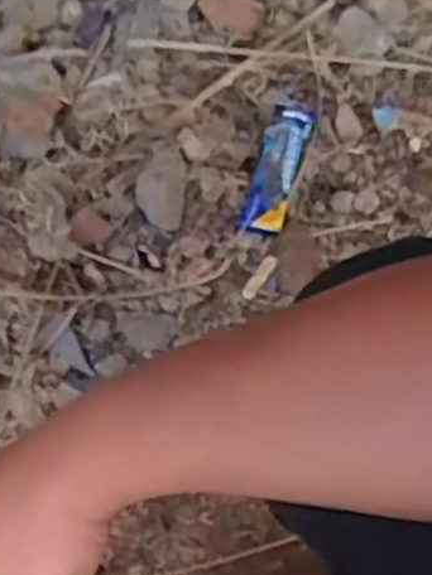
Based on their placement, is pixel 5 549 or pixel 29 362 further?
pixel 29 362

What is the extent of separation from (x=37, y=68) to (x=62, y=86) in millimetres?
36

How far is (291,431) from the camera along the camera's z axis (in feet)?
1.239

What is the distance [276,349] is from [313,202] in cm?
69.9

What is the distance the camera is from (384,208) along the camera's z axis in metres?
1.041

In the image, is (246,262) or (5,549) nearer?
(5,549)

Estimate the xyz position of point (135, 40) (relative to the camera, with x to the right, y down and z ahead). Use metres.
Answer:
(-0.100, -0.308, 1.192)

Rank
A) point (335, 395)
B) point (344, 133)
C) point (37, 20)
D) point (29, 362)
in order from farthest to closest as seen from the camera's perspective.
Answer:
point (37, 20), point (344, 133), point (29, 362), point (335, 395)

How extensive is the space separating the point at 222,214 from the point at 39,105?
23.8 centimetres

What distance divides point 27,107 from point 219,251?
0.897 feet

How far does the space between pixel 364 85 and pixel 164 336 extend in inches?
16.98

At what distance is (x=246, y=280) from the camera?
1001 millimetres

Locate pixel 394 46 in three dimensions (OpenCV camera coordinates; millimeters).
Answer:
(225, -304, 1188)

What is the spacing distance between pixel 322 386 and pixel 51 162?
30.12 inches

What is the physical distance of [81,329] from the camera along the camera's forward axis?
3.200ft

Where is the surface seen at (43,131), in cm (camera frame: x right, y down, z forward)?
(-19.2, -17.5, 107.4)

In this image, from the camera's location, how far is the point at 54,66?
1147 mm

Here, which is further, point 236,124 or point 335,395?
point 236,124

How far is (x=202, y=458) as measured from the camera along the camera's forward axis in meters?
0.390

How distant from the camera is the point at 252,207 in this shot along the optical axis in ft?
3.455

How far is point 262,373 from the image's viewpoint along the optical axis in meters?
0.374

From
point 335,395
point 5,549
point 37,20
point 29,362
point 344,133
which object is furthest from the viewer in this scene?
point 37,20

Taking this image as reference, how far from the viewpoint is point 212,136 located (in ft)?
3.664
